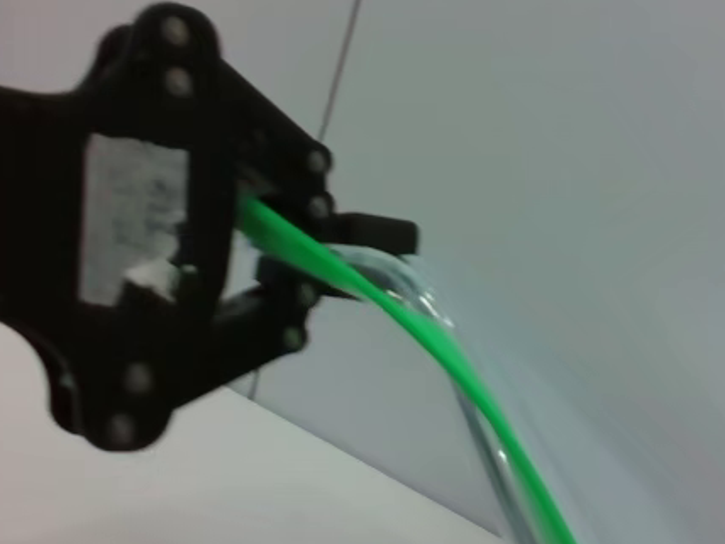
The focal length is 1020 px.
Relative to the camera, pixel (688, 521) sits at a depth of 44.6 centimetres.
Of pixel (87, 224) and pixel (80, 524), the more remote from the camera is pixel (80, 524).
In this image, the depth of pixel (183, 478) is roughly 47.7 centimetres.
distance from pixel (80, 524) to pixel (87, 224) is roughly 26.6 centimetres
